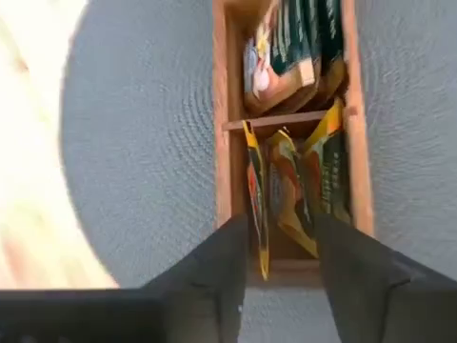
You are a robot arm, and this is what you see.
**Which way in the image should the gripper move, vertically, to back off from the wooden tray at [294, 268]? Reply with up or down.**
Up

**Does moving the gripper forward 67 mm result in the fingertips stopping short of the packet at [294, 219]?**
Nope

